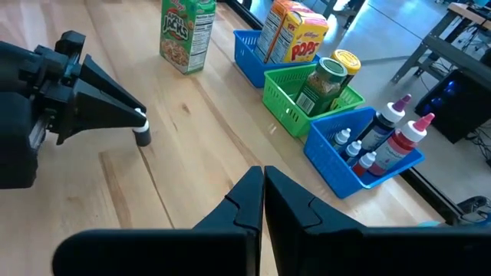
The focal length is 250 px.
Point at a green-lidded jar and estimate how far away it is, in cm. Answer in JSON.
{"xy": [319, 90], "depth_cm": 36.5}
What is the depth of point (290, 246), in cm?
6.8
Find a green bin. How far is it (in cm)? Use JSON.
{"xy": [285, 79], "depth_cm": 43.3}
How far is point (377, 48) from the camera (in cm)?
323.5
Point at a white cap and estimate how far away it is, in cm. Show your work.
Position in the image: (367, 159)
Opposite edges: (361, 166), (375, 152)
Apparent span = √((375 − 361)² + (166 − 152)²) = 20 px
Physical span ≈ 2.6 cm
Depth = focal length × physical span / apparent span = 250 × 2.6 / 20 = 32.5 cm
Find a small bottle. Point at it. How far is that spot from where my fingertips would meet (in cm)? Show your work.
Where the fingertips would meet: pixel (268, 179), depth ≈ 10.9 cm
Small bottle: pixel (396, 148), depth ≈ 34.5 cm
Ahead = object depth − fingertip depth = 34.5 − 10.9 = 23.6 cm
Right of the fingertips ≈ 20.1 cm
Down from the fingertips ≈ -0.2 cm
Distance = √(ahead² + right² + down²) = √(23.6² + 20.1² + (-0.2)²) = 31.0 cm
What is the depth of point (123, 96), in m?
0.27
